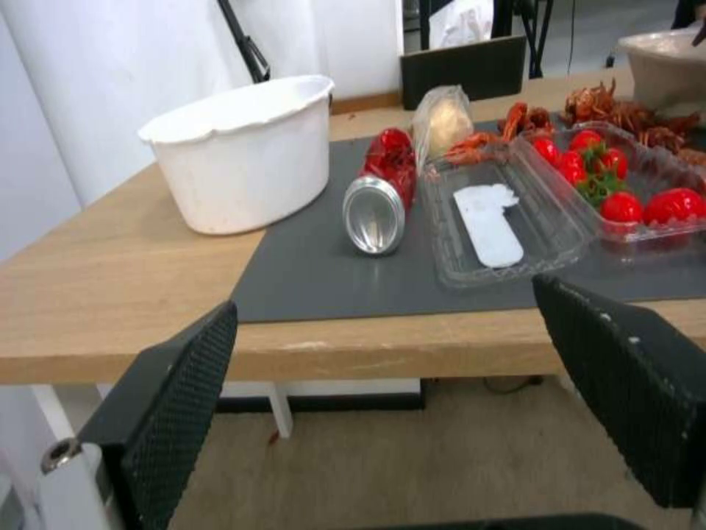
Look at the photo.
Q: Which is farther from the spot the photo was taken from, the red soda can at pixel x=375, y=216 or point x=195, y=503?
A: Point x=195, y=503 is the more distant one.
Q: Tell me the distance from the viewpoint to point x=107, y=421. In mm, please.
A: Around 71 mm.
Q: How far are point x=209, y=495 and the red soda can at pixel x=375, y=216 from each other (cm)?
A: I'd say 101.4 cm.
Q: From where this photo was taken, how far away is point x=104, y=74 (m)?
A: I'd say 0.901 m.
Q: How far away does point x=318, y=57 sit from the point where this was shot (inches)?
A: Approximately 32.2 in.
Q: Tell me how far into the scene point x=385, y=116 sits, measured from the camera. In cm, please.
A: It's roughly 73.0 cm from the lens.
